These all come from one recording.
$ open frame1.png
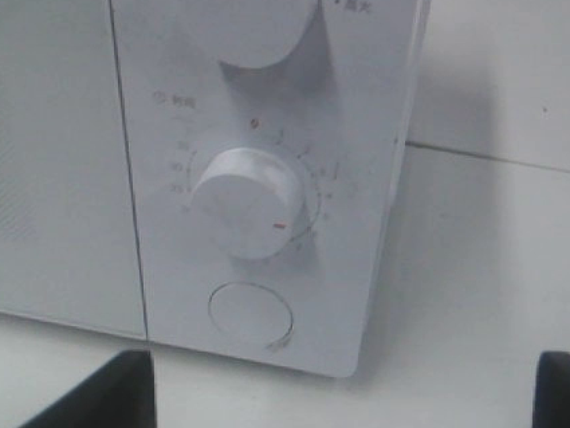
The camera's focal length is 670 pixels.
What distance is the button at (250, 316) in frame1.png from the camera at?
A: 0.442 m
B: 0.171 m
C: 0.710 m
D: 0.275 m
D
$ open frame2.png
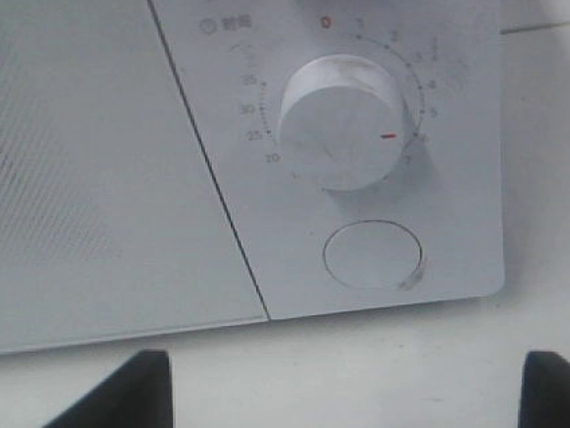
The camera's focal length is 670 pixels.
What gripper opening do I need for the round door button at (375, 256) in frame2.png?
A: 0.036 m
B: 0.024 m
A
